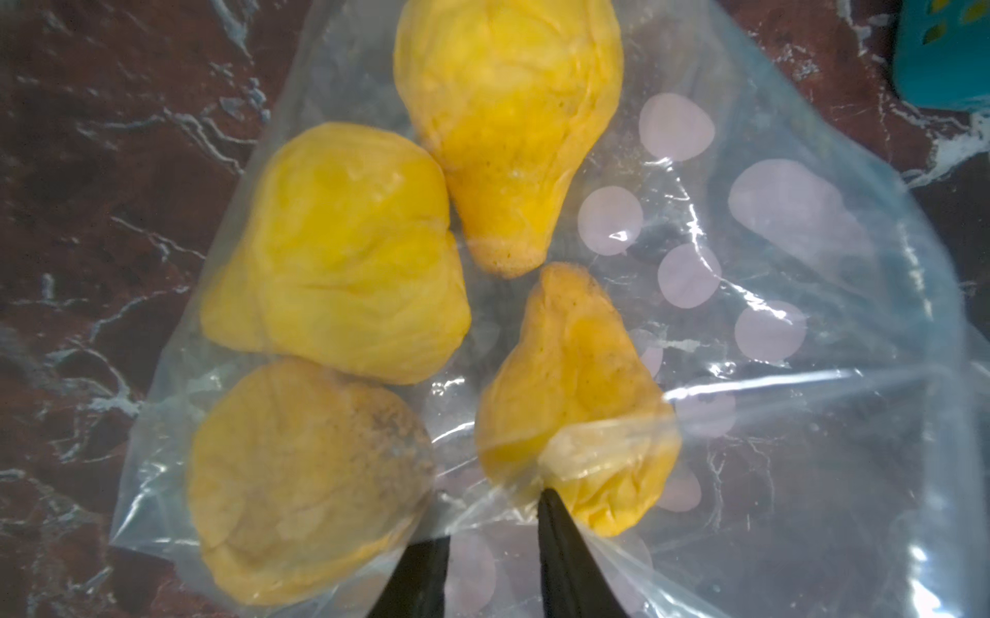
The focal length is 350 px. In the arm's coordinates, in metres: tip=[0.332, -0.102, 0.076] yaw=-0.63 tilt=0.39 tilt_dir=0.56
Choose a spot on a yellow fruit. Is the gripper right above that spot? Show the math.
Yellow fruit: at (507, 69)
Where the gripper would land: (474, 411)
Gap right in the image ~ 0.006 m
Gap up in the image ~ 0.109 m
Image right, in the arm's axes = (cos(yaw), sin(yaw)) = (cos(-0.63), sin(-0.63)) = (0.808, -0.589)
Image up, in the arm's axes = (-sin(yaw), cos(yaw)) = (0.589, 0.808)
Move = gap right * image right + gap up * image up = 0.006 * (0.808, -0.589) + 0.109 * (0.589, 0.808) = (0.069, 0.085) m
New position = tip + move = (0.332, -0.102) + (0.069, 0.085) = (0.401, -0.017) m
Length of the move = sqrt(0.069**2 + 0.085**2) = 0.109 m
Lined up (within 0.02 m)? 0.109 >= 0.02, so no
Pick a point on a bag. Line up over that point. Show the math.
Bag: at (699, 222)
Where the gripper would land: (474, 411)
Gap right in the image ~ 0.102 m
Gap up in the image ~ 0.078 m
Image right, in the arm's axes = (cos(yaw), sin(yaw)) = (cos(-0.63), sin(-0.63)) = (0.808, -0.589)
Image up, in the arm's axes = (-sin(yaw), cos(yaw)) = (0.589, 0.808)
Move = gap right * image right + gap up * image up = 0.102 * (0.808, -0.589) + 0.078 * (0.589, 0.808) = (0.128, 0.003) m
New position = tip + move = (0.332, -0.102) + (0.128, 0.003) = (0.460, -0.099) m
Length of the move = sqrt(0.128**2 + 0.003**2) = 0.128 m
Already lined up (within 0.02 m)? 0.128 >= 0.02, so no
